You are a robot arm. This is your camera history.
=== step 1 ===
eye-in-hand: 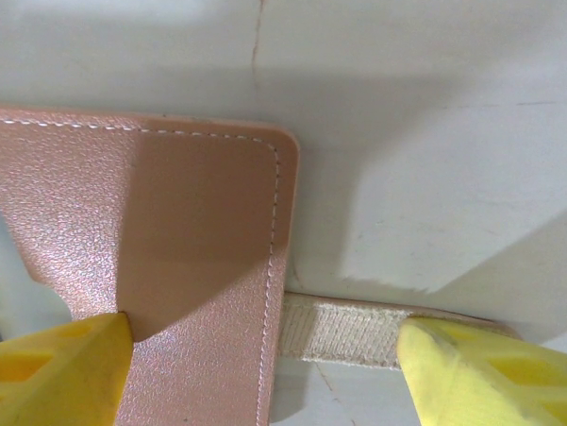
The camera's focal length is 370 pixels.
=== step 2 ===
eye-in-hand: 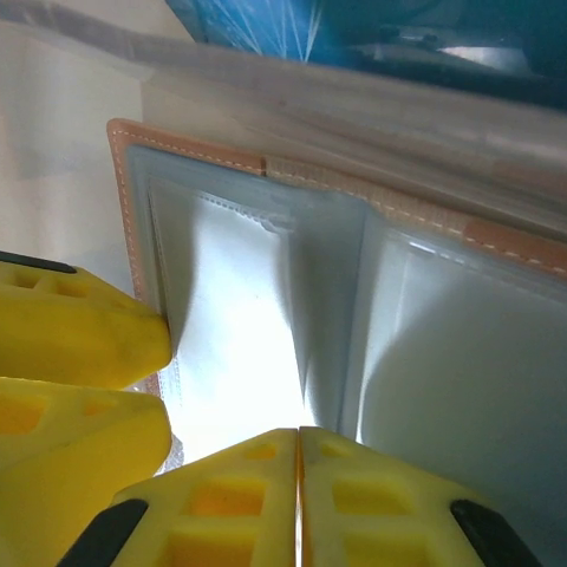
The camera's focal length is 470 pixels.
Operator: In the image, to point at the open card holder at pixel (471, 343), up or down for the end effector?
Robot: Up.
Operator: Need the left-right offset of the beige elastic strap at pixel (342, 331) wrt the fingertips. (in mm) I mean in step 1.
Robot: 18 mm to the right.
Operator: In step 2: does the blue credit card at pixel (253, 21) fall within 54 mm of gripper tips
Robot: No.
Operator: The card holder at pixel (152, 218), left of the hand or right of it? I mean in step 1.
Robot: Left.
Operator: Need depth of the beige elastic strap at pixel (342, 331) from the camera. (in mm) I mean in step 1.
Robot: 90 mm.
